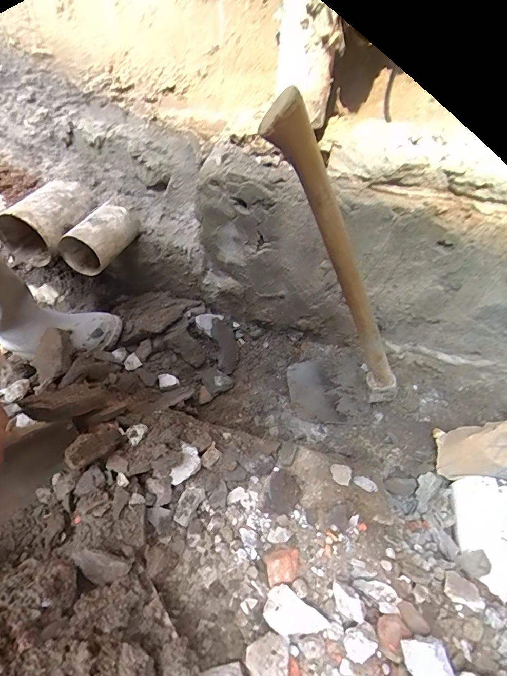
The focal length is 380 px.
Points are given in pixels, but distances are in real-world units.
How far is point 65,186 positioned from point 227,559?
731 mm

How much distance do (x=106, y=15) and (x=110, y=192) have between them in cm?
29.3

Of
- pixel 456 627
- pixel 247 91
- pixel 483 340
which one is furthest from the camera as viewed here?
pixel 483 340

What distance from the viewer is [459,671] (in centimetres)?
40.7

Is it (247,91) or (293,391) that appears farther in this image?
(293,391)

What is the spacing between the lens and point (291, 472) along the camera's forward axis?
0.55 m

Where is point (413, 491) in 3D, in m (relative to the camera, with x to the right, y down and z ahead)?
(0.263, 0.252, 0.618)

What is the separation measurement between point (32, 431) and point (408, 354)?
2.195 feet

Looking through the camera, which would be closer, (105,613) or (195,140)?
(105,613)

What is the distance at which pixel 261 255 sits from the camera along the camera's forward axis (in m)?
0.74

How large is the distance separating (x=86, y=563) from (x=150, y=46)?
2.471 ft

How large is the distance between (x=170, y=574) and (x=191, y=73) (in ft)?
2.46

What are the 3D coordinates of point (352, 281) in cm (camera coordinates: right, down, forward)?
(13.0, -7.4, 49.3)

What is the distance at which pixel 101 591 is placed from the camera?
39.0cm

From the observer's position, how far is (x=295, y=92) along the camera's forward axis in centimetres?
33.7

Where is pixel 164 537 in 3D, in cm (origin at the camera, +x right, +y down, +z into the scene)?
(-11.3, 25.6, 48.2)

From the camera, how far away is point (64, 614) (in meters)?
0.37

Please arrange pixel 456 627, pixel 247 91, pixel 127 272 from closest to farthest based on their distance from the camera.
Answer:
1. pixel 456 627
2. pixel 247 91
3. pixel 127 272

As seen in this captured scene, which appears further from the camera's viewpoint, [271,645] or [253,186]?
[253,186]

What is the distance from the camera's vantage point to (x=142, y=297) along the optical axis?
0.89m

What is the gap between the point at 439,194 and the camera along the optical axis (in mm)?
549

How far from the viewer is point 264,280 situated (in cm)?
77.8

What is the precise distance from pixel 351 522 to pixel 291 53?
62.9cm
